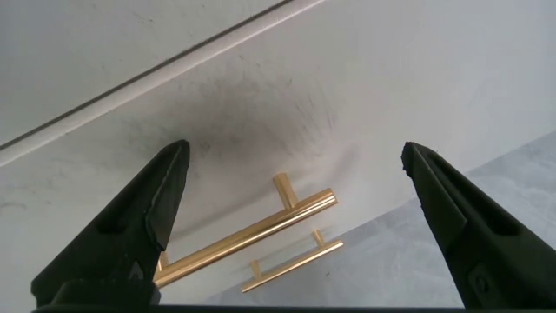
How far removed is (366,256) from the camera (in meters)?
0.59

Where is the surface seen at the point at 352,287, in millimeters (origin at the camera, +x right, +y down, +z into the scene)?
(153, 269, 574)

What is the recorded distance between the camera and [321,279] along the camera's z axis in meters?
0.60

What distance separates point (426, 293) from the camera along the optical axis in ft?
1.76

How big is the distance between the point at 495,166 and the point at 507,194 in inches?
2.52

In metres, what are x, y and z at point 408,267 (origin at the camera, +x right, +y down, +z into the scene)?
(0.264, 0.225, 0.564)

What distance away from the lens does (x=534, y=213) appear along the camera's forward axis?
21.89 inches

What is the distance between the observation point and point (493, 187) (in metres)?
0.60

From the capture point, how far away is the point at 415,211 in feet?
1.99

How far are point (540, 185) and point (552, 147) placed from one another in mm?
96

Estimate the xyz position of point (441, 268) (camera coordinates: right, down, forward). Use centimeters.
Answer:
(32.2, 22.1, 54.9)

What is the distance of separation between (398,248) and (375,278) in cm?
7.8

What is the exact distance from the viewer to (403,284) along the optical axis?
55.2cm

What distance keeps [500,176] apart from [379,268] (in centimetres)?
32.6

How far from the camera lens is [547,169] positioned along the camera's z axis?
0.58 metres

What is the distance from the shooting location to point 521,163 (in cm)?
60.3
